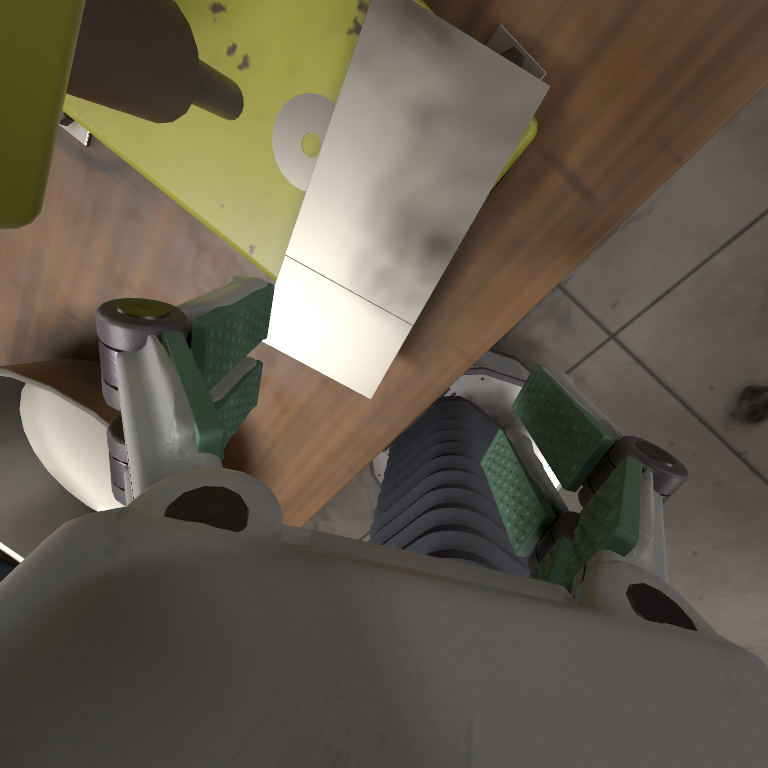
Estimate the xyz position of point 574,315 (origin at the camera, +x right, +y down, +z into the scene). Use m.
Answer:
(0.576, -0.207, 1.042)

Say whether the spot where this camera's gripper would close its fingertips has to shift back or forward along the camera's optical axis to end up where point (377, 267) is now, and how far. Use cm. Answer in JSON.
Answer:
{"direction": "forward", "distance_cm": 5.2}

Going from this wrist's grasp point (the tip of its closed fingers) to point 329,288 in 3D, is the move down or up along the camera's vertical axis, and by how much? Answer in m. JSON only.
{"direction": "up", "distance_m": 0.056}

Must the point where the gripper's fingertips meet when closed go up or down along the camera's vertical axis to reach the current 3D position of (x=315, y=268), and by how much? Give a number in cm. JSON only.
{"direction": "up", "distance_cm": 6.6}

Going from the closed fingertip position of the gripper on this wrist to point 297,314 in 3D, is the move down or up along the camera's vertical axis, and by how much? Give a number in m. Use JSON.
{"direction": "up", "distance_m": 0.044}

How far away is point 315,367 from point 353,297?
51 millimetres

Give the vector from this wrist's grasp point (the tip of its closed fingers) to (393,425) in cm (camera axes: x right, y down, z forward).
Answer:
(0.5, 3.0, 14.4)

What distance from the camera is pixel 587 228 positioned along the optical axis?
0.196 metres

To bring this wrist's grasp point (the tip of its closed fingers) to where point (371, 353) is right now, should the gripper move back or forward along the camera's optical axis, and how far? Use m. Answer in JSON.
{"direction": "forward", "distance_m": 0.074}

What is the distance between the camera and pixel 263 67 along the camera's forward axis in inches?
6.14

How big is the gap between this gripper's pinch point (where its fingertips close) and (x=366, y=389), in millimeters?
86

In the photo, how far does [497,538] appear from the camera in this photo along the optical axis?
561mm

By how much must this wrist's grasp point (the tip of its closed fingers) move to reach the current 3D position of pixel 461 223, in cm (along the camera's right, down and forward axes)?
(3.5, -8.1, 3.7)

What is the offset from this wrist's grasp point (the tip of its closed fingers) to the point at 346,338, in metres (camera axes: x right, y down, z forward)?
(-0.024, -0.030, 0.073)

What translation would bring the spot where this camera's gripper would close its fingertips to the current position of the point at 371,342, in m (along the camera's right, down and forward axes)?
(-0.010, -0.027, 0.071)

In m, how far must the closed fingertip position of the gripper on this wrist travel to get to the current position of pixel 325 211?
0.106

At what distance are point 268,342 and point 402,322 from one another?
8.4 cm

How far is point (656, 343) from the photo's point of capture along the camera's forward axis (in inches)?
40.82

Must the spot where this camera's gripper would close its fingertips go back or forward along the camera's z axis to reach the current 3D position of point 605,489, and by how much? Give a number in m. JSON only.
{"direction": "back", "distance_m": 0.050}

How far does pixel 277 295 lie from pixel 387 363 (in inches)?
2.93
